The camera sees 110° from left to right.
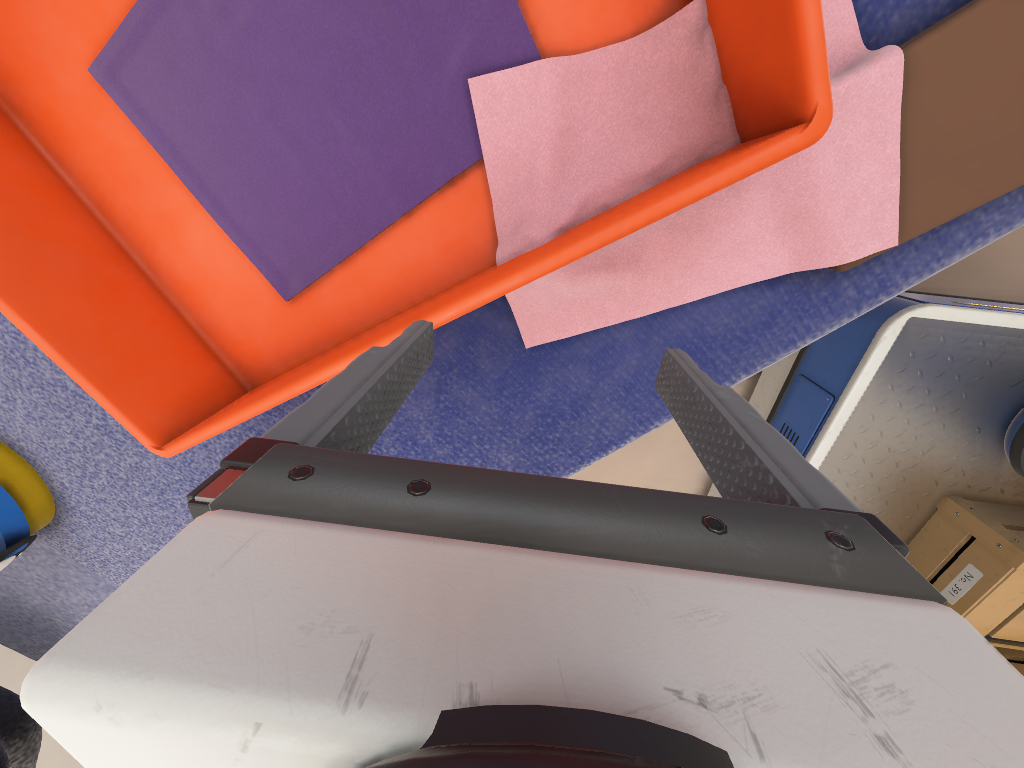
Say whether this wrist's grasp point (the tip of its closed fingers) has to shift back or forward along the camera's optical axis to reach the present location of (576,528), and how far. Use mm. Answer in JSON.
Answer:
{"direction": "back", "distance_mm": 140}

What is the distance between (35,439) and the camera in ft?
1.87

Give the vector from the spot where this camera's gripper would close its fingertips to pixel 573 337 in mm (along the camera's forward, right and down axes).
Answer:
(215, 53, -37)

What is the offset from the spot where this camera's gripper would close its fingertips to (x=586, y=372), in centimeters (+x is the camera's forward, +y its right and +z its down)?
(23.3, 7.1, 0.3)

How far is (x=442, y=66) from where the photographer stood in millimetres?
311

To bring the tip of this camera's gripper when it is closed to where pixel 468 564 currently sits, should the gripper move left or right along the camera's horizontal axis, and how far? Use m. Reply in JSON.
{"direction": "left", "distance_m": 0.026}

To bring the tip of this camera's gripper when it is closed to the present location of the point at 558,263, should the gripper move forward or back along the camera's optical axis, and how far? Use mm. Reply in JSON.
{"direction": "forward", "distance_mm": 47}

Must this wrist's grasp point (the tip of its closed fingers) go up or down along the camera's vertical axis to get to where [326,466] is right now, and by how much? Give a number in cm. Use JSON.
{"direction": "down", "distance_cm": 3.4}

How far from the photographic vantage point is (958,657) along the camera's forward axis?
0.05m

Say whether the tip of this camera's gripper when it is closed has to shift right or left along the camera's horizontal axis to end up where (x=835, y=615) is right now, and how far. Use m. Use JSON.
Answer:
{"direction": "right", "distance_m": 0.030}

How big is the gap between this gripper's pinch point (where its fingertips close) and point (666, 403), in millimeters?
69

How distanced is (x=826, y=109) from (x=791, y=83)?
0.085 feet

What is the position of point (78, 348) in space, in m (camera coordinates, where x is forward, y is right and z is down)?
(0.340, -0.406, -0.033)

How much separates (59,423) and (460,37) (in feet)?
2.54

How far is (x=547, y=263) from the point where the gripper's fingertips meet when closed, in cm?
8.3

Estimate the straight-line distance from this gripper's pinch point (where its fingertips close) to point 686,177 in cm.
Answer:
17.5

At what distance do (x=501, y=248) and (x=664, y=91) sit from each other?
0.589ft

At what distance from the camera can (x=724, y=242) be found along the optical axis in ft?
1.18

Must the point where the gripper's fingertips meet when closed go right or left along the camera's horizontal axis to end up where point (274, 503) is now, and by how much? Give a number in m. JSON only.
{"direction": "left", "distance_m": 0.062}

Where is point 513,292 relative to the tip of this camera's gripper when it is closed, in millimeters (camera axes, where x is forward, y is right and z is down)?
(174, -17, -79)
